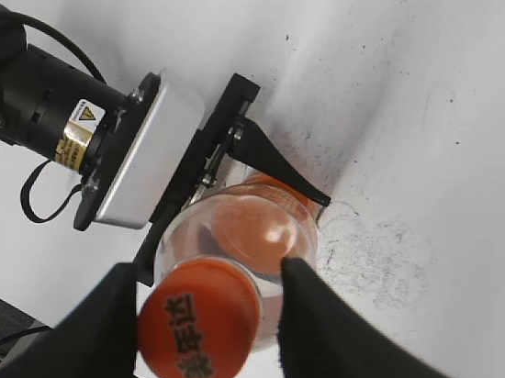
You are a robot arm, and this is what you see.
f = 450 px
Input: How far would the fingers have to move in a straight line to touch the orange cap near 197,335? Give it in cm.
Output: Approx. 2.1 centimeters
